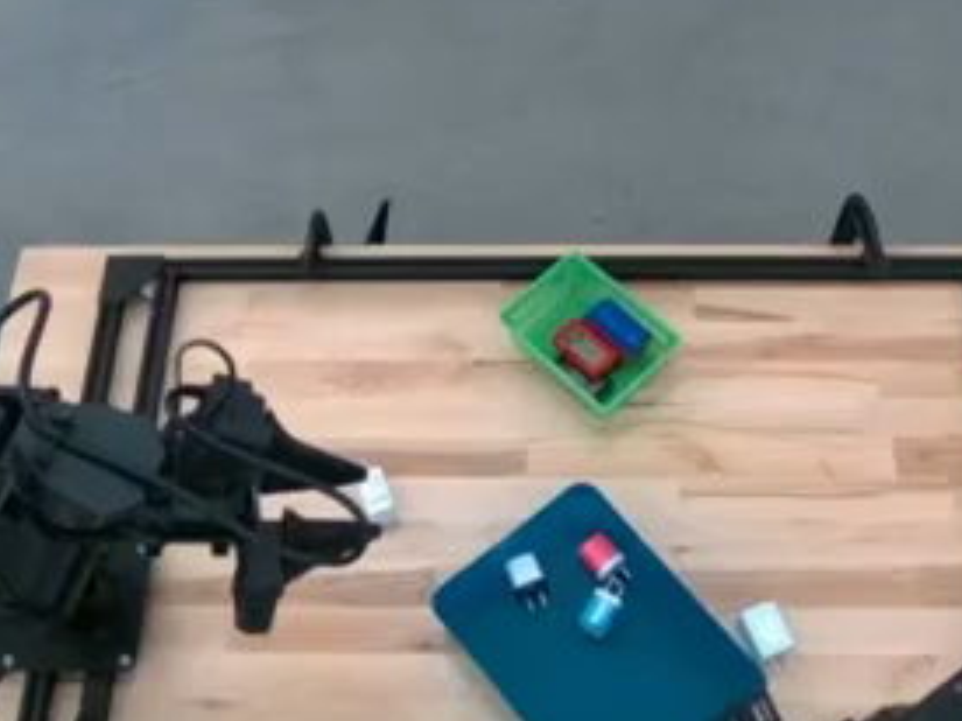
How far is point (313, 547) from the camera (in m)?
0.713
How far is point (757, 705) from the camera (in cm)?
88.2
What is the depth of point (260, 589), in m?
0.643
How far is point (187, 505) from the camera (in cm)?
67.8
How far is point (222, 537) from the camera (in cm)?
69.8
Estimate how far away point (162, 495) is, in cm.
66.4
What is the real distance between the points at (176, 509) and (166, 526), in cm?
1.3
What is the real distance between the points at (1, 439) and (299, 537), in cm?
18.0
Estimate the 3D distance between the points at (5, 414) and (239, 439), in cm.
13.8
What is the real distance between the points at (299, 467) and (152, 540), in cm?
11.1
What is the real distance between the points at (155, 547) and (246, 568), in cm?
8.2
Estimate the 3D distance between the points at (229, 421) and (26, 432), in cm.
10.9
